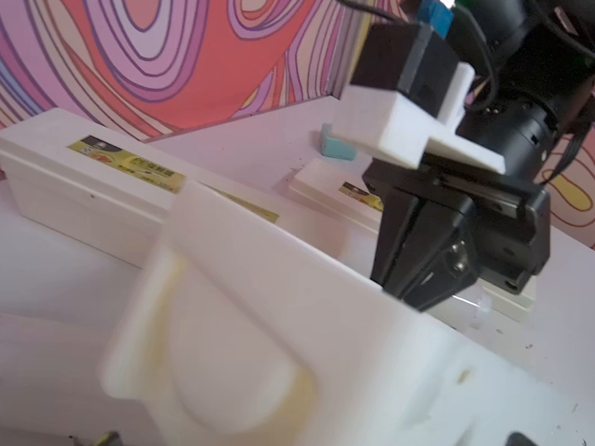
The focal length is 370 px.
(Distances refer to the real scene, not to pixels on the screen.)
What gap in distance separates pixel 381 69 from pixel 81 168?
298 mm

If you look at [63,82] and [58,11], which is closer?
[58,11]

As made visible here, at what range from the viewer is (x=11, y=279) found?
0.348 metres

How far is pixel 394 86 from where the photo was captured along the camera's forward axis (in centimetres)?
14.7

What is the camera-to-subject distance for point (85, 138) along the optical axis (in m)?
0.378

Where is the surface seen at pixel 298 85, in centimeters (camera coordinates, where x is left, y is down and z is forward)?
(-0.4, -27.4, 81.6)

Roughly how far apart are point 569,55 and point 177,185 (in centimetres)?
31.1

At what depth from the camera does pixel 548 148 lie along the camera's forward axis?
0.220 metres

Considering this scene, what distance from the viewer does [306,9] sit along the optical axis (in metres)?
0.721

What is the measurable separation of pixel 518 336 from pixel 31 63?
0.638 metres

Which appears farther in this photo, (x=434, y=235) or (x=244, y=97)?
(x=244, y=97)

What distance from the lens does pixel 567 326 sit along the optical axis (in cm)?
45.4

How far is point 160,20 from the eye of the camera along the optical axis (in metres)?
0.534

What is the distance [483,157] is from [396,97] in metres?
0.068

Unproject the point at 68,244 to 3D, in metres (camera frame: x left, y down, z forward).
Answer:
(0.237, 0.022, 0.391)

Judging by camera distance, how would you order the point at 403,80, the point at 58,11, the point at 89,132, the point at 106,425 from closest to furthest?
the point at 403,80, the point at 106,425, the point at 89,132, the point at 58,11

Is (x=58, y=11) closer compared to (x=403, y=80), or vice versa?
(x=403, y=80)

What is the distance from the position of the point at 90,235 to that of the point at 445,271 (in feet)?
1.114

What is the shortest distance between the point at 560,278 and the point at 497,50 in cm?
43.9

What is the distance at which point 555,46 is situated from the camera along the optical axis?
0.226 m

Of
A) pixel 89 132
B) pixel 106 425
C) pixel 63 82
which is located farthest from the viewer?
pixel 63 82

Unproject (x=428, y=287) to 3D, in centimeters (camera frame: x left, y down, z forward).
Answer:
(-7.7, 3.6, 21.6)

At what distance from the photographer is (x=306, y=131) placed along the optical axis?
69.9 cm
